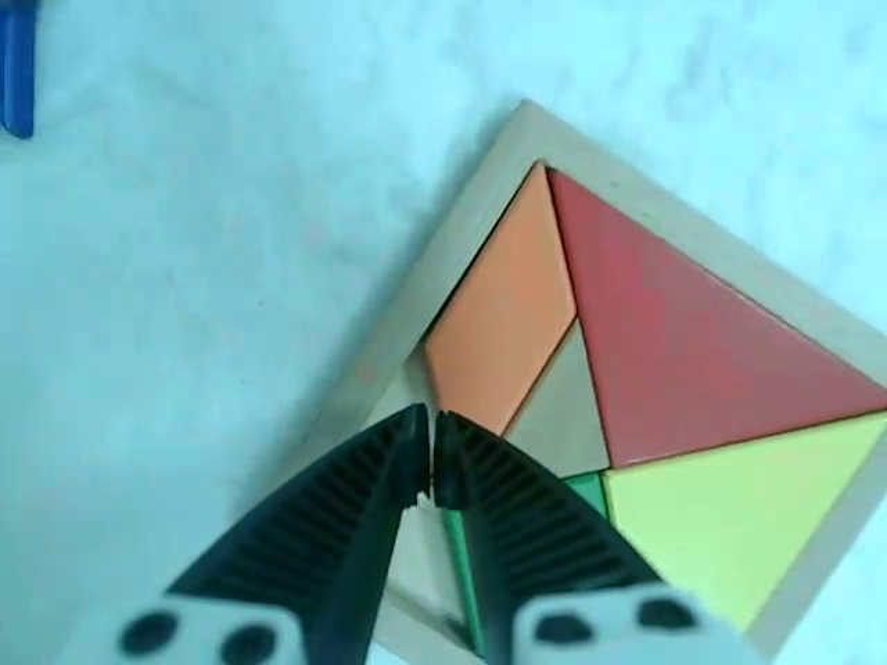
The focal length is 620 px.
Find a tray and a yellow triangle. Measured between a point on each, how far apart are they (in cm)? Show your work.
Tray: at (478, 215), depth ≈ 13.5 cm
Yellow triangle: at (733, 511), depth ≈ 14.1 cm
Difference across the image ≈ 8.7 cm
Depth difference = 14.1 − 13.5 = 0.6 cm
Straight-line distance = √(difference across the image² + depth difference²) = √(8.7² + 0.6²) = 8.7 cm
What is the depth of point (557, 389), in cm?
13.7
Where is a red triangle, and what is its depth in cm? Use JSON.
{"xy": [681, 319], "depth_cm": 13.7}
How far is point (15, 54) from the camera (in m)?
0.129
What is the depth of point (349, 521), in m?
0.093
